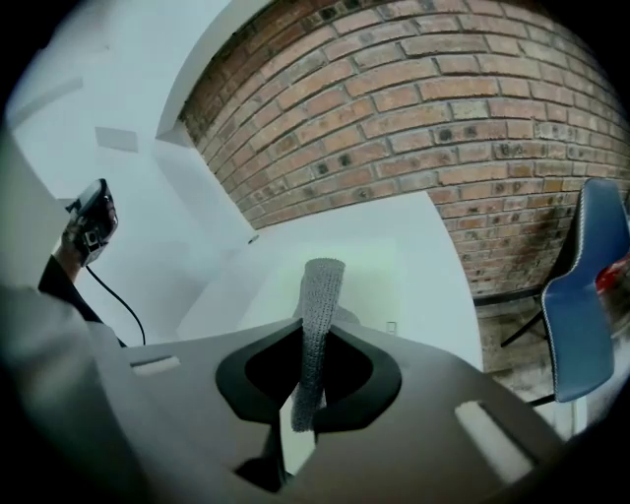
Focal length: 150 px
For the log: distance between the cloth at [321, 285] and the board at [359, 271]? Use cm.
21.5
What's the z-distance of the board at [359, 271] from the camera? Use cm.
28.9
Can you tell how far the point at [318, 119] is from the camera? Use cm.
34.6
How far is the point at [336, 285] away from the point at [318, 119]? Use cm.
46.4
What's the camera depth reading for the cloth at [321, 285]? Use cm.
9.3
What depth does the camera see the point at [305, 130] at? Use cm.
37.8
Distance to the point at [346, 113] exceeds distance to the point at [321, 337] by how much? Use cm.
23.3
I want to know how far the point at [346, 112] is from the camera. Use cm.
31.2
